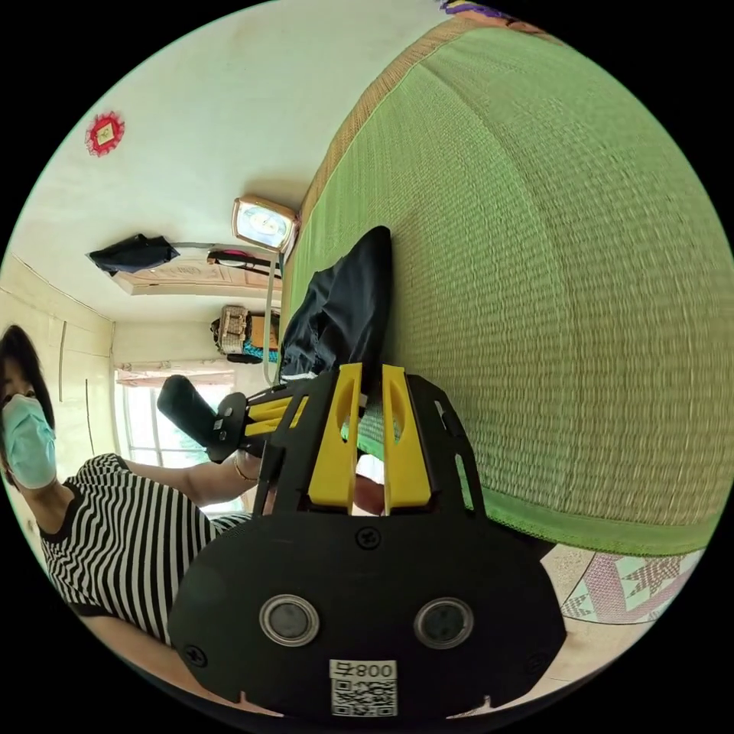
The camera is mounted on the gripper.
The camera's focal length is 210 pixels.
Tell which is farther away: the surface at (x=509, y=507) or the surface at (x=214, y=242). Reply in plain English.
I'd go with the surface at (x=214, y=242).
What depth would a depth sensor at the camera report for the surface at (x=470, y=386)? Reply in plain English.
I'd estimate 18.7 cm.
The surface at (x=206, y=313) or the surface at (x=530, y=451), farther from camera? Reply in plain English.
That would be the surface at (x=206, y=313).
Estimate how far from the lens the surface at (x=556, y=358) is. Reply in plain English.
The depth is 11.8 cm.
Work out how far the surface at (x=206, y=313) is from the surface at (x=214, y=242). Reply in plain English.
roughly 190.3 cm
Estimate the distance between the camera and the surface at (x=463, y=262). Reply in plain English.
The camera is 18.8 cm from the surface at (x=463, y=262).
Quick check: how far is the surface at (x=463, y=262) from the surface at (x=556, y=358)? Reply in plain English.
Best guess: 12.9 cm.
